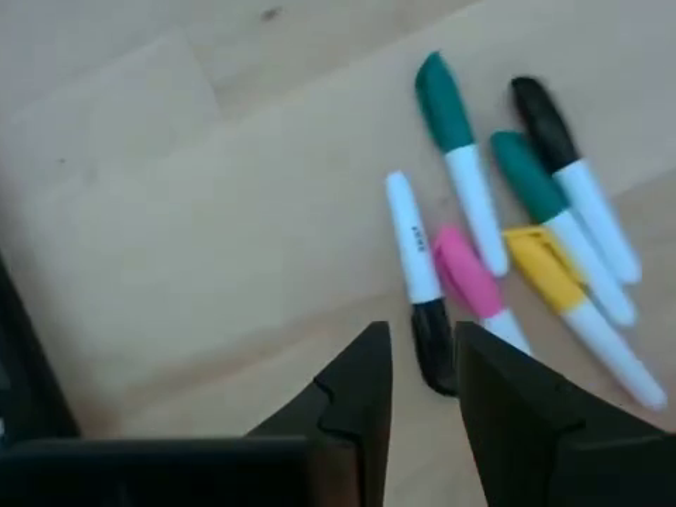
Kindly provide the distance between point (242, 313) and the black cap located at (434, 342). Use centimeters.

8.4

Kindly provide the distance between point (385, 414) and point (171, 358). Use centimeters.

15.3

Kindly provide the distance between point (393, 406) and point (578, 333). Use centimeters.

8.3

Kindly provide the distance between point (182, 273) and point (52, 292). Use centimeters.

6.2

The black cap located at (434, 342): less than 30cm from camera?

Yes.

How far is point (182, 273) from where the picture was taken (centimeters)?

20.8

